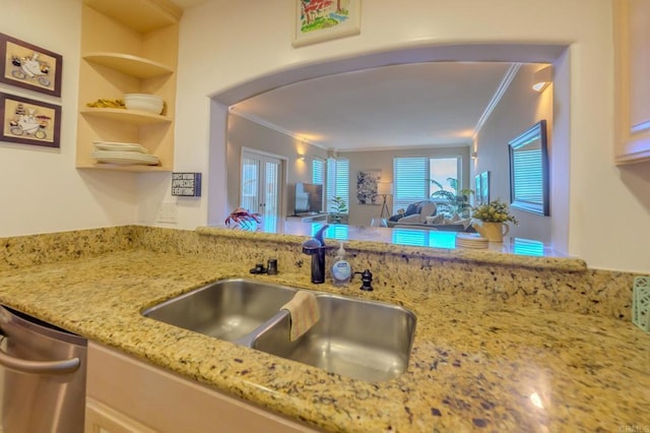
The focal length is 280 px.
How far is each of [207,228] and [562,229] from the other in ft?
5.37

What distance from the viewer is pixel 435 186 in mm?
7117

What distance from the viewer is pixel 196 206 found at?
5.42 ft

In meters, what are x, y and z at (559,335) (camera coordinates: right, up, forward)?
(0.66, -0.34, 0.80)

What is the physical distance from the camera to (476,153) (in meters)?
5.52

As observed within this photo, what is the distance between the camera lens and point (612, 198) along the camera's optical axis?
3.08ft

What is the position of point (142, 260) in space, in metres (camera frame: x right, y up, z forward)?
(-0.99, -0.24, 1.52)

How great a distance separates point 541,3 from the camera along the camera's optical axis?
100 cm

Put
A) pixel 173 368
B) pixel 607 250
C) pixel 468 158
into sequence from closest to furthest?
pixel 173 368
pixel 607 250
pixel 468 158

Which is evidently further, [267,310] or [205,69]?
[205,69]

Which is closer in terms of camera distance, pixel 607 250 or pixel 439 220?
pixel 607 250

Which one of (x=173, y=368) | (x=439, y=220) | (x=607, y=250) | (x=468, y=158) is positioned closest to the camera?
(x=173, y=368)

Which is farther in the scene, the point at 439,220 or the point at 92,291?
the point at 439,220

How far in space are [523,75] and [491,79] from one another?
0.66 metres

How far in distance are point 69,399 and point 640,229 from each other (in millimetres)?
1894

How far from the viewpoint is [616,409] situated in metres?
0.51

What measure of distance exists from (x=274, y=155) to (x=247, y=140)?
0.83 metres

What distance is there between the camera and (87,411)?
796mm

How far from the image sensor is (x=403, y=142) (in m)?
7.00

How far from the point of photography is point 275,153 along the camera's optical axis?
18.7 ft

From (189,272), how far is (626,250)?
169 centimetres

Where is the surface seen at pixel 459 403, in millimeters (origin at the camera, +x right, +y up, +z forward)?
(250, -346, 521)

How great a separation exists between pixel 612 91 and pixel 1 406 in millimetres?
2469
